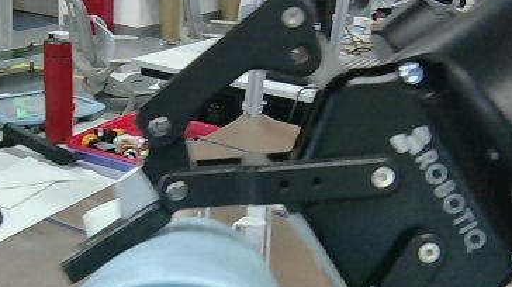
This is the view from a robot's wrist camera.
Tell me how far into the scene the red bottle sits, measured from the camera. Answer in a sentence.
The depth of the red bottle is 139.2 centimeters.

